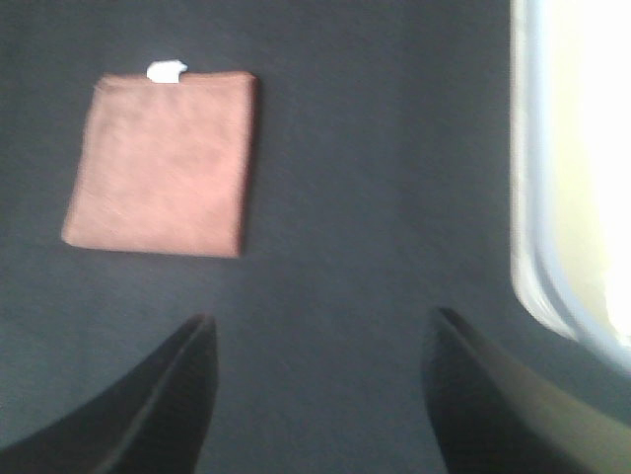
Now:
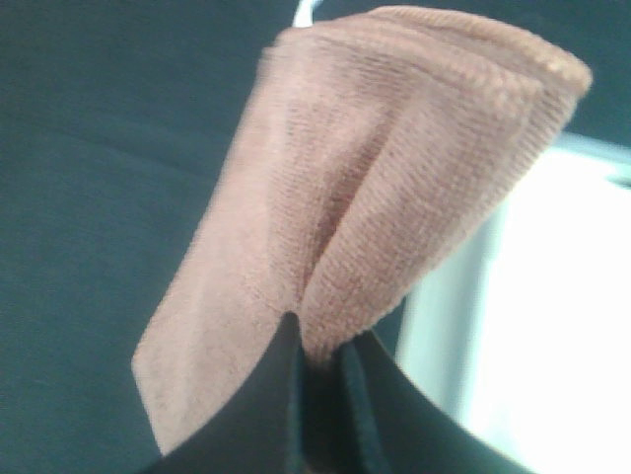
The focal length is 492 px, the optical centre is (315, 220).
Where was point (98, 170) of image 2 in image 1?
out of view
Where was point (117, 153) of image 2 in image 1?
out of view
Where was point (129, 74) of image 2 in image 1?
out of view
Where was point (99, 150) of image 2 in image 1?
out of view
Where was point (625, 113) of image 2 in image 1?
out of view
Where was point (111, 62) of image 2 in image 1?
out of view
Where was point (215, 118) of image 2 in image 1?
out of view
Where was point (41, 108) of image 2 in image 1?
out of view
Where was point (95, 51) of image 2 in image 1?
out of view
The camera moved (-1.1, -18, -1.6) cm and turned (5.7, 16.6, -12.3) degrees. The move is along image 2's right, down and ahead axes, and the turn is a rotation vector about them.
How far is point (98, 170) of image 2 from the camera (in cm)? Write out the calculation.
Same point in image 1: out of view, so can't triangulate
Estimated depth ~ 50.5 cm
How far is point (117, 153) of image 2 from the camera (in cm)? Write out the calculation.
Same point in image 1: out of view, so can't triangulate
Estimated depth ~ 51.4 cm
